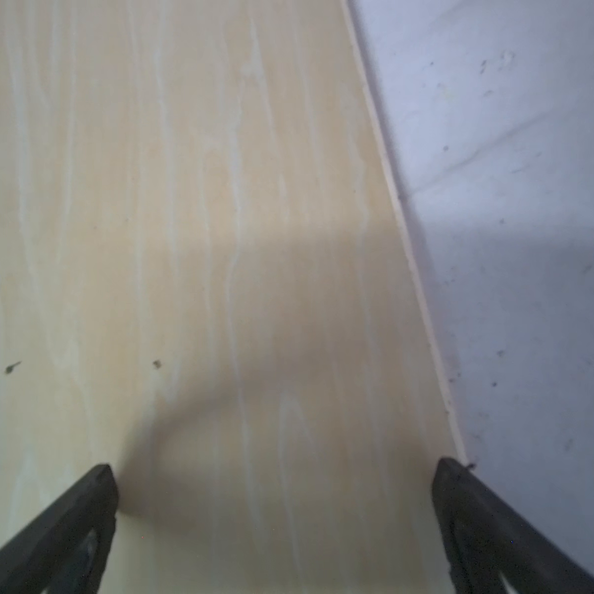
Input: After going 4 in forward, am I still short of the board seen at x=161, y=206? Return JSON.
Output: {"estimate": false}
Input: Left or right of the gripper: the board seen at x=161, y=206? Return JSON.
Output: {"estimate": "left"}
